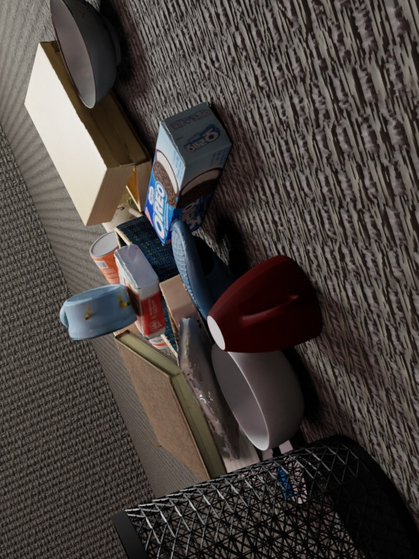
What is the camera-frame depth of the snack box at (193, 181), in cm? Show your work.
Edge pixels: (200, 103), (168, 243)
True size parallel to the image plane ≈ 15.8 cm
Size in the image = √((200 − 168)² + (243 − 103)²) = 144 px
Focal length ≈ 710 px
Distance from the camera = focal length × true size ÷ size in the image = 710 × 15.8 ÷ 144 = 77.9 cm
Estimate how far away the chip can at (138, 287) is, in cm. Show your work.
Edge pixels: (100, 236), (172, 347)
True size parallel to the image plane ≈ 21.4 cm
Size in the image = √((172 − 100)² + (347 − 236)²) = 132 px
Distance from the camera = focal length × true size ÷ size in the image = 710 × 21.4 ÷ 132 = 115.1 cm
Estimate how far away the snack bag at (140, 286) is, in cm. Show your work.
Edge pixels: (126, 246), (160, 335)
True size parallel to the image plane ≈ 12.6 cm
Size in the image = √((160 − 126)² + (335 − 246)²) = 95 px
Distance from the camera = focal length × true size ÷ size in the image = 710 × 12.6 ÷ 95 = 94.2 cm
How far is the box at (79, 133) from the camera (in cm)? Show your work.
Edge pixels: (39, 42), (120, 204)
True size parallel to the image plane ≈ 26.3 cm
Size in the image = √((120 − 39)² + (204 − 42)²) = 181 px
Distance from the camera = focal length × true size ÷ size in the image = 710 × 26.3 ÷ 181 = 103.2 cm
